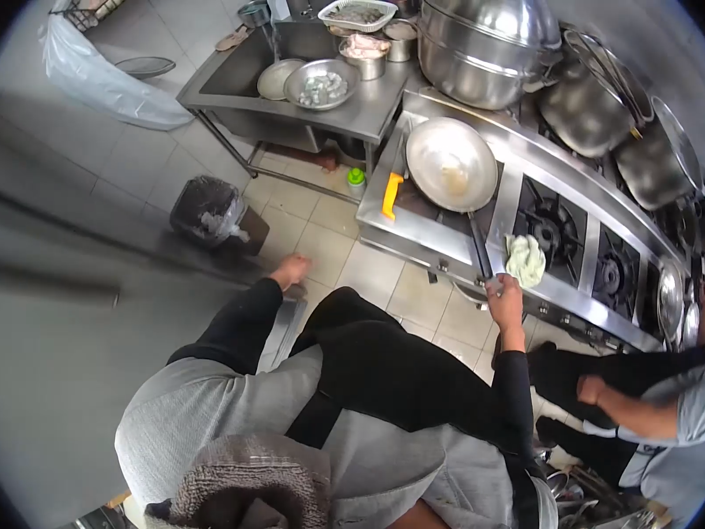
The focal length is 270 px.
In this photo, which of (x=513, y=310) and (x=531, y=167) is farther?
(x=531, y=167)

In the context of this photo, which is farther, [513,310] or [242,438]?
[513,310]

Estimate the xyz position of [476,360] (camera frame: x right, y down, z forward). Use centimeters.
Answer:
(67.9, 52.4, 131.1)

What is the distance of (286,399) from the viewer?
7.06 inches

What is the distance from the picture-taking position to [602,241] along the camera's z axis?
670 millimetres

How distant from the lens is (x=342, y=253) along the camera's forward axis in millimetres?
1515

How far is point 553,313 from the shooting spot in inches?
30.97

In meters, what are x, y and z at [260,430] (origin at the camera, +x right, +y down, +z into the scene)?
(-0.060, 0.107, 0.145)

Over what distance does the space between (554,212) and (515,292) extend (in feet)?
1.59

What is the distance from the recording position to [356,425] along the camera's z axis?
0.609ft

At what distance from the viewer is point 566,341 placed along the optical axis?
4.016ft

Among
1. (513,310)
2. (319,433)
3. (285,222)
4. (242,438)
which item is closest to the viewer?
(242,438)

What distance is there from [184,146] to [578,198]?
5.293 ft

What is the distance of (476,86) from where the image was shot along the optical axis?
62.5 centimetres

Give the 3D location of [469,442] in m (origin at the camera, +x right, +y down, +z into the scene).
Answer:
(0.110, 0.169, 0.200)

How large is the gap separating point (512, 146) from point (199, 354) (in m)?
1.01

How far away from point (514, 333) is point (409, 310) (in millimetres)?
988

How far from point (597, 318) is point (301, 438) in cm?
104.9

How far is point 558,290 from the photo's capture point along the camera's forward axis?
681 mm

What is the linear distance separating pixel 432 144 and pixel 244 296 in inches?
24.49

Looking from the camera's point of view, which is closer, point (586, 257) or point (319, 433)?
point (319, 433)

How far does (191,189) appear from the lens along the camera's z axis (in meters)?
1.14

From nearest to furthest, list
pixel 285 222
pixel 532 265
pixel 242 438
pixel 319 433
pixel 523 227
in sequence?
pixel 242 438 → pixel 319 433 → pixel 532 265 → pixel 523 227 → pixel 285 222
